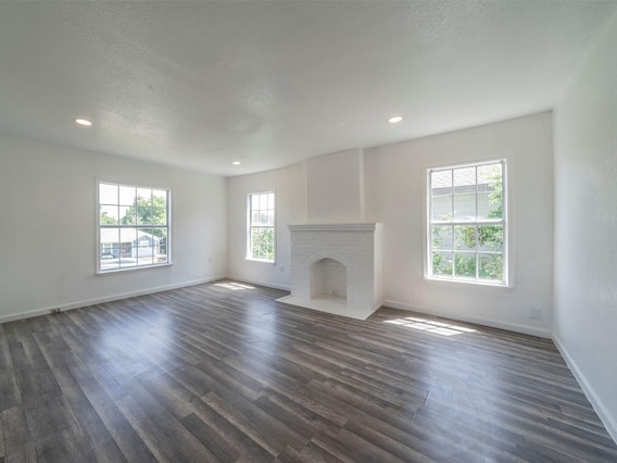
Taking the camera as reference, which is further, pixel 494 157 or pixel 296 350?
pixel 494 157

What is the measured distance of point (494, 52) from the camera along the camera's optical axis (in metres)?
1.90

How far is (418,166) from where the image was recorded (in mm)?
3775

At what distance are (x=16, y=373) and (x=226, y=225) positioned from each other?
448 centimetres

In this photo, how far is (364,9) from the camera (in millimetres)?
1491

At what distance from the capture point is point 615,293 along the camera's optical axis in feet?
5.36

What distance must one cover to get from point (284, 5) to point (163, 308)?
14.1 ft

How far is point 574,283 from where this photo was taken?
2315mm

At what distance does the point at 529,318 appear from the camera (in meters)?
3.08

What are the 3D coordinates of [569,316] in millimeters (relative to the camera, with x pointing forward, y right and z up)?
(2424, 2466, -806)

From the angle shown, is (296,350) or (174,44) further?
(296,350)

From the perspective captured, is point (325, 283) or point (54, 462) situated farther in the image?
point (325, 283)

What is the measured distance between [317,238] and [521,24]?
343 centimetres

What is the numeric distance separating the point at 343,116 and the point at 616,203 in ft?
7.67

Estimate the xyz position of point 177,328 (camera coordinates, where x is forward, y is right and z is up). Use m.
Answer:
(3.26, -1.72, -1.27)

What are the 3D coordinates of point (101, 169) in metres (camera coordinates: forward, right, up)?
(4.29, -3.59, 1.08)

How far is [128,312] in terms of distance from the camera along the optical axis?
12.7 ft

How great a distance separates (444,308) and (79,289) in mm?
5747

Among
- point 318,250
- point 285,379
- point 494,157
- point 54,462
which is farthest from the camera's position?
point 318,250

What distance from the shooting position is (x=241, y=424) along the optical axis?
1.70 meters

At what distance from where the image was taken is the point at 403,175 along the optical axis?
3909mm

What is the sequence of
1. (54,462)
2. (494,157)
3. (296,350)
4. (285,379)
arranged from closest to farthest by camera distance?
(54,462) < (285,379) < (296,350) < (494,157)

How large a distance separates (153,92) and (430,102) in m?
2.75
